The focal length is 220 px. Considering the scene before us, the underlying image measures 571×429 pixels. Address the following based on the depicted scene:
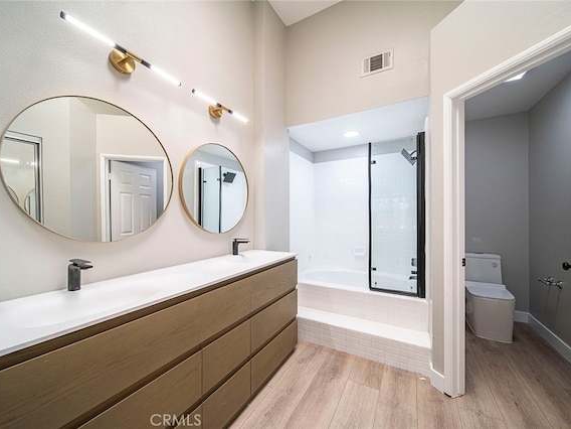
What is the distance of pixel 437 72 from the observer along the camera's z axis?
5.32 feet

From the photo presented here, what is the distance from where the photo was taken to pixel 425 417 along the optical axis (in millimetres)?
1408

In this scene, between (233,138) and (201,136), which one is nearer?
(201,136)

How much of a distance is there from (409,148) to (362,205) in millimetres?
1126

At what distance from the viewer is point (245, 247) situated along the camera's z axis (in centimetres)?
222

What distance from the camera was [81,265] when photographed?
3.32ft

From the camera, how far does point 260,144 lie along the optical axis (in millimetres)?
2272

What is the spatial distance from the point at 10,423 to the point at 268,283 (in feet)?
4.00

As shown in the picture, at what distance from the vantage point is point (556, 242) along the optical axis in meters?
2.22

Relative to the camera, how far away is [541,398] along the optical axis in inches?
61.0

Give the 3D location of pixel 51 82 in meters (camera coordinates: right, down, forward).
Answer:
(-1.10, -0.62, 1.03)

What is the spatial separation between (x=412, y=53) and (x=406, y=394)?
2.78 metres

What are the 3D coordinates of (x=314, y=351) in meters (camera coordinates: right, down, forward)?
(0.27, 1.30, 2.10)

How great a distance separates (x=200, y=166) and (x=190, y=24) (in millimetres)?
1055

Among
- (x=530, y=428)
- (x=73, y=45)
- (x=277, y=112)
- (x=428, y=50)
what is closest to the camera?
(x=73, y=45)

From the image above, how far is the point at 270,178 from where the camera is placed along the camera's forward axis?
2.37 meters

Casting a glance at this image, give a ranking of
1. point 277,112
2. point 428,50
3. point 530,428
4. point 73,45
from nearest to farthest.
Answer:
point 73,45 → point 530,428 → point 428,50 → point 277,112

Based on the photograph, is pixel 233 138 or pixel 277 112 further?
pixel 277 112

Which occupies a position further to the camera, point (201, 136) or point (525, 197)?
point (525, 197)

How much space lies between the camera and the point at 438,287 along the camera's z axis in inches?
64.2

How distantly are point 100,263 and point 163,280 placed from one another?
336 millimetres

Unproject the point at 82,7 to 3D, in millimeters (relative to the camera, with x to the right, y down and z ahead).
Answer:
(-1044, -1063, 1125)

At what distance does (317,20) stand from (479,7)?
1639 mm
